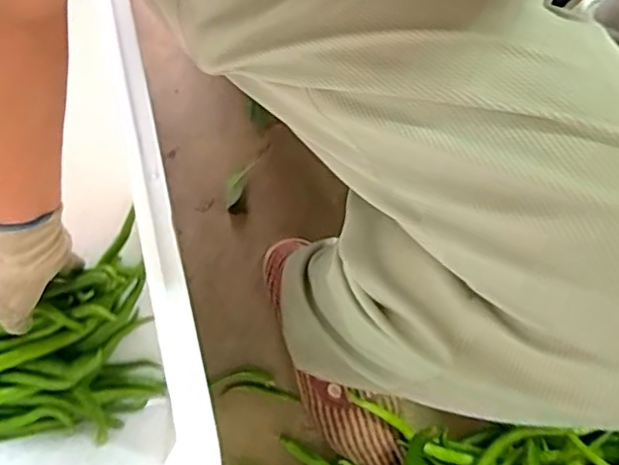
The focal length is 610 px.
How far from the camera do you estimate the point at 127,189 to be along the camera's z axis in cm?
61.1

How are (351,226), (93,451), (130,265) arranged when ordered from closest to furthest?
1. (351,226)
2. (93,451)
3. (130,265)

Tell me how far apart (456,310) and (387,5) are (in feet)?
0.523

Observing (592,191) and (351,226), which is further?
(351,226)

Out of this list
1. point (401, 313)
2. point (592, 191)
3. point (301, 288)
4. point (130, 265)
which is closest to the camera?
point (592, 191)

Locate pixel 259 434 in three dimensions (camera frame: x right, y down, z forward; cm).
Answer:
(-6.1, 21.4, 70.0)

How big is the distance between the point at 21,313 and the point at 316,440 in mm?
351

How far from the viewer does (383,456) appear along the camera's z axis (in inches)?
26.84

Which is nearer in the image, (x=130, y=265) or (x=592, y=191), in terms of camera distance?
(x=592, y=191)

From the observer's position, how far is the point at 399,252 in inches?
15.30

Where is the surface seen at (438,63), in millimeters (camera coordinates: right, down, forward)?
(59, -82, 304)

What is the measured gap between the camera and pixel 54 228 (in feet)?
1.547

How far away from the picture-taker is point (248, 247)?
706 millimetres

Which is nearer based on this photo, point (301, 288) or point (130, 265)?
point (301, 288)

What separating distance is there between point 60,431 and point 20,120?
31.9cm

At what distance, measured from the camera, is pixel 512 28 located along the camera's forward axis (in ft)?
1.008

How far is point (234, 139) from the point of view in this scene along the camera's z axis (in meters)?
0.701

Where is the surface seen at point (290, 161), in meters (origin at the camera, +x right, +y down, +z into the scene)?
(-0.026, -0.084, 0.716)

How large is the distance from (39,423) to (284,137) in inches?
15.75

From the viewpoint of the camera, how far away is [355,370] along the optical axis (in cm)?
50.5

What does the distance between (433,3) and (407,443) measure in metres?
0.487

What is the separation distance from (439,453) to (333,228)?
24.2 cm

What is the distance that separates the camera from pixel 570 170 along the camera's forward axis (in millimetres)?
283
